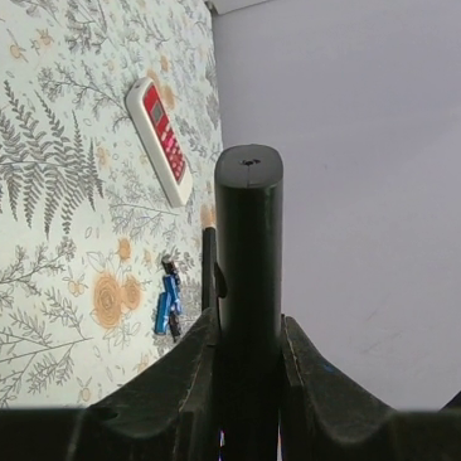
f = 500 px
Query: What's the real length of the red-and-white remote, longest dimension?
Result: 13.3 centimeters.
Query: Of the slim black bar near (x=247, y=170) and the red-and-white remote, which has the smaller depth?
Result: The slim black bar.
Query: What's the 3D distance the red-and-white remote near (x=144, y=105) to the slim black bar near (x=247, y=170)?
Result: 41.1 centimeters.
